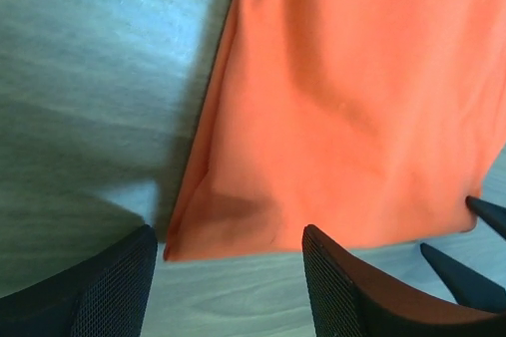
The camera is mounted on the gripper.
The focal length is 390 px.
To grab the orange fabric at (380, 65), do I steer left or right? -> Right.
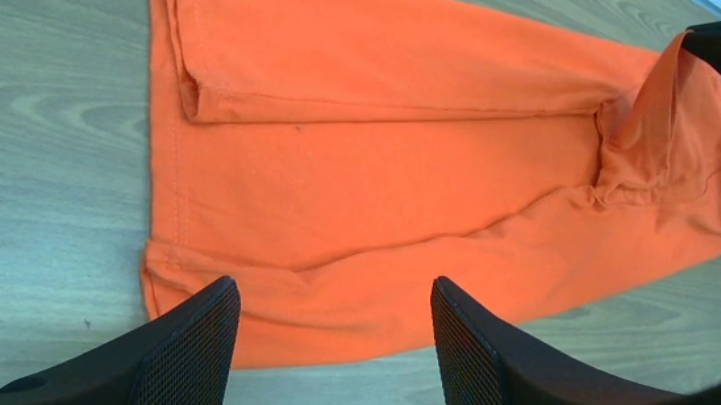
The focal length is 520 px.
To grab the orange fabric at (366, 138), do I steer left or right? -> Right.
